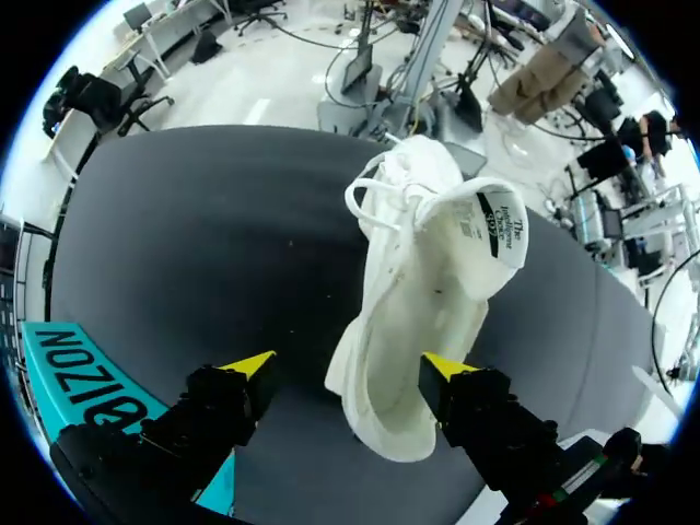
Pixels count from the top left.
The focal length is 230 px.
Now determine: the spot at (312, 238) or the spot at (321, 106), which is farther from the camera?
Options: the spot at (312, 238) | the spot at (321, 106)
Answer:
the spot at (321, 106)
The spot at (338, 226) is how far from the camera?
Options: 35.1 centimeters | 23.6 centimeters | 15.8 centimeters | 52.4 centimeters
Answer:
23.6 centimeters
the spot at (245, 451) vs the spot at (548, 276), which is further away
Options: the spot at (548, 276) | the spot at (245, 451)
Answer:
the spot at (548, 276)
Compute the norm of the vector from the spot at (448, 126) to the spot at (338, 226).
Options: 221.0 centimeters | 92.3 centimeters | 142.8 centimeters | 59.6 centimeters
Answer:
92.3 centimeters
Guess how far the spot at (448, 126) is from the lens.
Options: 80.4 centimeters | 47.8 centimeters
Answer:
80.4 centimeters
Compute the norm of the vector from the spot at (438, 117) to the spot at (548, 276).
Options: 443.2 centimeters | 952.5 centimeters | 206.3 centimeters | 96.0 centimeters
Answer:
96.0 centimeters
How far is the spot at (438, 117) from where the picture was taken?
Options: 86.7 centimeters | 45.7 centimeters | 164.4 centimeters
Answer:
86.7 centimeters
